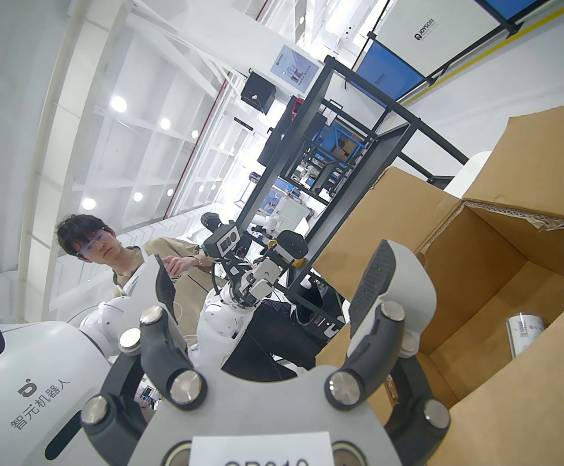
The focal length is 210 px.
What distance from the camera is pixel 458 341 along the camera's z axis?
0.334 m

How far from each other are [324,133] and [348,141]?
14.39 inches

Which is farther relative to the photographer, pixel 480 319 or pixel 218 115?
pixel 218 115

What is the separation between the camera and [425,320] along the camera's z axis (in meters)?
0.077

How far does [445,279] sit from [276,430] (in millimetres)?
382

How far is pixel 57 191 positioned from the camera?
3.071 m

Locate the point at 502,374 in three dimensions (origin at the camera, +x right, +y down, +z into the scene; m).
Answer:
(0.178, 0.115, 0.154)

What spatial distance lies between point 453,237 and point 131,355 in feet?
1.300

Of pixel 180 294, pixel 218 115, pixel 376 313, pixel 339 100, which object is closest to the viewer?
pixel 376 313

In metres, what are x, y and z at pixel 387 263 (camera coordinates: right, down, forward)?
(0.044, 0.014, 0.087)

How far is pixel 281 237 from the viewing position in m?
0.375

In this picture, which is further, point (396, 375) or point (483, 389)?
point (483, 389)

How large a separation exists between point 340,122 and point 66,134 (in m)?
4.037

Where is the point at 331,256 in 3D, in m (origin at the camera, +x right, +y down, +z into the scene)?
(0.091, 0.048, 0.387)

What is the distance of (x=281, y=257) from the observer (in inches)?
15.07

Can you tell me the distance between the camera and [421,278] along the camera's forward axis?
0.080m

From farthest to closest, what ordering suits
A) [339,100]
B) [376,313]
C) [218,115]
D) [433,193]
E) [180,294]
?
[218,115]
[339,100]
[180,294]
[433,193]
[376,313]

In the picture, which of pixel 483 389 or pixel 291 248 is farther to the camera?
pixel 291 248

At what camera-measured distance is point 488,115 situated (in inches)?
57.22

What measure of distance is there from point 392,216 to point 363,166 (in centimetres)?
65.8

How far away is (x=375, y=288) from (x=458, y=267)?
338 millimetres

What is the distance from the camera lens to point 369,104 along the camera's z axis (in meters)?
3.018

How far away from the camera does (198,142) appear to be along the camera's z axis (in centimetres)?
506.9
